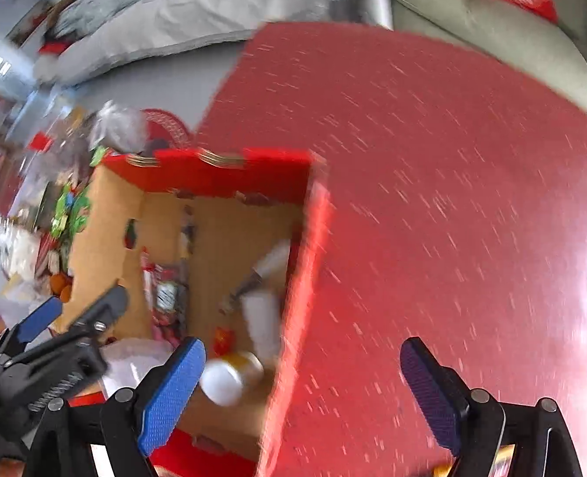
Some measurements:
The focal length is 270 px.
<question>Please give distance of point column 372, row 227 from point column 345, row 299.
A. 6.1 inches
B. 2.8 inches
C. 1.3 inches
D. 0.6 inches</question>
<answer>B.</answer>
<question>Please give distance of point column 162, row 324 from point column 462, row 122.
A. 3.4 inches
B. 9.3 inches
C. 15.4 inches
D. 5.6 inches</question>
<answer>C.</answer>
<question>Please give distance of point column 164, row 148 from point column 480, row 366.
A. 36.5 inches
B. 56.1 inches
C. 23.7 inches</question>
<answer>C.</answer>
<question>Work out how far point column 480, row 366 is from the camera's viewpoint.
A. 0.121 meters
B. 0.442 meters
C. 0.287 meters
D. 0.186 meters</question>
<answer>D.</answer>
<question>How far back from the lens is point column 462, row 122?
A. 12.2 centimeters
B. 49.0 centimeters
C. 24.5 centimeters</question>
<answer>C.</answer>
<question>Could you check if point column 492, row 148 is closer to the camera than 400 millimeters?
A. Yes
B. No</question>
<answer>A.</answer>
